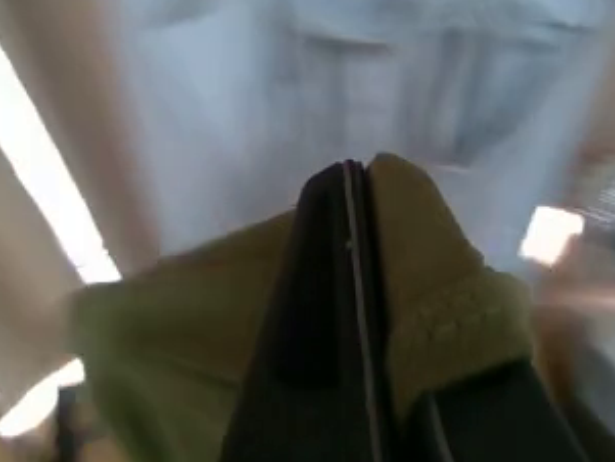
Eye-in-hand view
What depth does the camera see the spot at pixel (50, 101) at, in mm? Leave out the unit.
727

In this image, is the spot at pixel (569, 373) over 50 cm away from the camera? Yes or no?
Yes

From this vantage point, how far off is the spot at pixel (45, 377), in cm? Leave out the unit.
125.8

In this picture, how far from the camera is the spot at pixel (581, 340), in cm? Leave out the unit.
97.8

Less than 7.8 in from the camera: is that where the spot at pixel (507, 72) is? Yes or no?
No

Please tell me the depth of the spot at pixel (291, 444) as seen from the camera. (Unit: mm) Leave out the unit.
79

